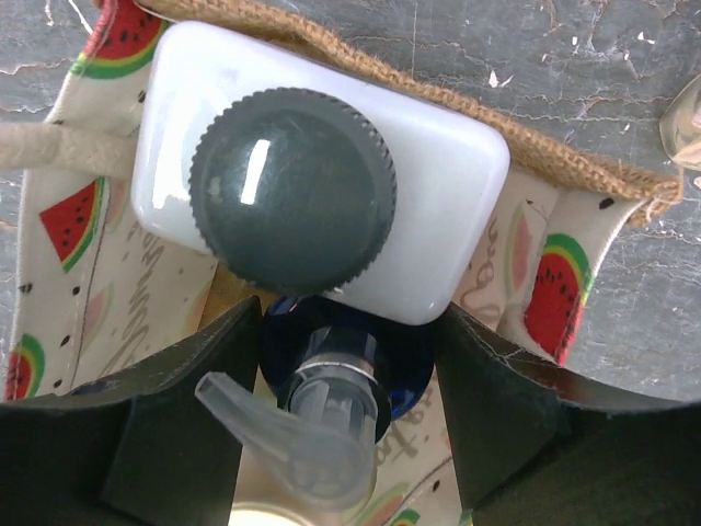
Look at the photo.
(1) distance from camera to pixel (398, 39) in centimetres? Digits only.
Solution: 22.1
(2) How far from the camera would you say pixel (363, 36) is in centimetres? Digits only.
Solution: 22.2
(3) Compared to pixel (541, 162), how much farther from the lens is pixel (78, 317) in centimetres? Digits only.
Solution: 4.7
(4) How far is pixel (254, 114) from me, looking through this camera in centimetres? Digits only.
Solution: 6.7
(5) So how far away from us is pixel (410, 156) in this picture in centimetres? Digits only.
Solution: 8.1
